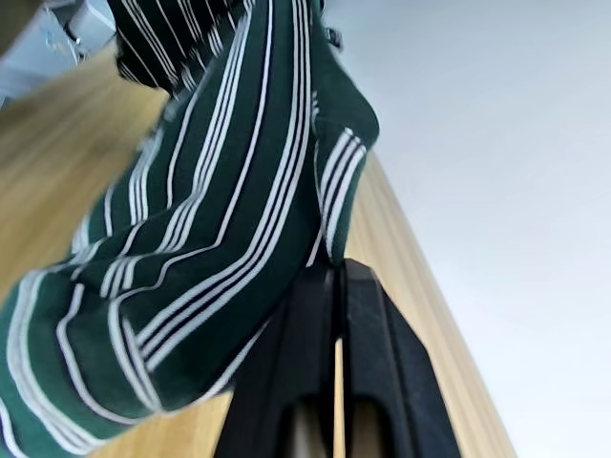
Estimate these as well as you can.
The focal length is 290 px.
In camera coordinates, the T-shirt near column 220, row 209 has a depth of 0.132 meters.
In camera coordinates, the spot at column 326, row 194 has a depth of 0.099 meters.
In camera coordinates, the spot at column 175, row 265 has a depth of 0.110 meters.
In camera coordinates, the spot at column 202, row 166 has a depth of 0.149 meters.
